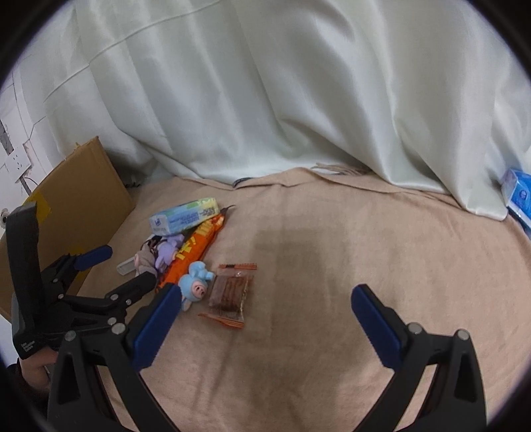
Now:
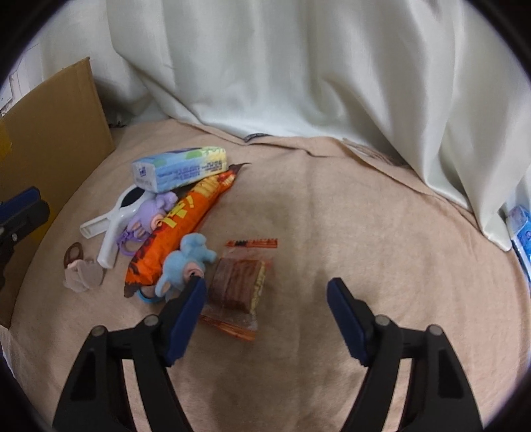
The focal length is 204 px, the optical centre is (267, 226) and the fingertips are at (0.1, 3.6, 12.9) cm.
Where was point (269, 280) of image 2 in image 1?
[250, 287]
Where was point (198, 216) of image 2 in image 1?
[201, 250]
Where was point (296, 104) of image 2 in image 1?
[270, 144]
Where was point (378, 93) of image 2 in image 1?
[325, 118]
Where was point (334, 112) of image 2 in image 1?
[300, 144]
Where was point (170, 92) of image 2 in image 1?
[169, 156]
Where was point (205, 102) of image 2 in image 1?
[198, 159]
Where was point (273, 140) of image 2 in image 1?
[253, 181]
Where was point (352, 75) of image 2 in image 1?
[300, 111]
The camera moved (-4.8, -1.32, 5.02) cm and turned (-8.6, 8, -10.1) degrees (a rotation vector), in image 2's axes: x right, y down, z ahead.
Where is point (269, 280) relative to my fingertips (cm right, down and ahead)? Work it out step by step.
Match in image 1: (250, 287)
Lens distortion: small
Without the rotation = (250, 287) rotated by (8.6, -8, 10.1) degrees = (214, 250)
Disparity in x = 214 − 269 = -55 px
Pixels from centre = 214 − 267 = -53 px
Depth = (focal length × move right − pixels from centre × move ahead) / disparity = (204 × (-4.8) − (-53) × 5.02) / (-55) = (-979.2 − (-266.06)) / (-55) = -713.14 / (-55) = 13.0 cm
Right of the camera = (x − centre x) × depth / focal length = (269 − 267) × 13.0 / 204 = 0.1 cm
Down from the camera = (y − centre y) × depth / focal length = (280 − 226) × 13.0 / 204 = 3.4 cm
Offset = (right, down, depth) − fingertips = (0.1, 3.4, 13.0) − (0.1, 3.6, 12.9) = (0.0, -0.2, 0.1) cm
Would the fingertips close on that exact spot? yes
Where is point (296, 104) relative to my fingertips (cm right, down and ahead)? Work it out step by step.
Match in image 1: (270, 144)
Lens distortion: too large to triangulate
Depth ≈ 23.2 cm
Right of the camera ≈ 3.9 cm
Down from the camera ≈ -15.9 cm
Offset = (right, down, depth) − fingertips = (3.9, -15.9, 23.2) − (0.1, 3.6, 12.9) = (3.8, -19.5, 10.3) cm
Would the fingertips close on that exact spot? no
